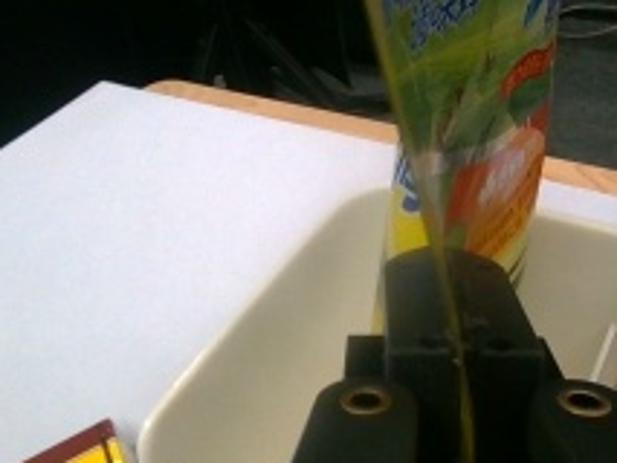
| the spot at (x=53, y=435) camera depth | 28.4 cm |
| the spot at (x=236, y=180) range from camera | 40.4 cm |
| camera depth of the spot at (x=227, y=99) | 52.3 cm |
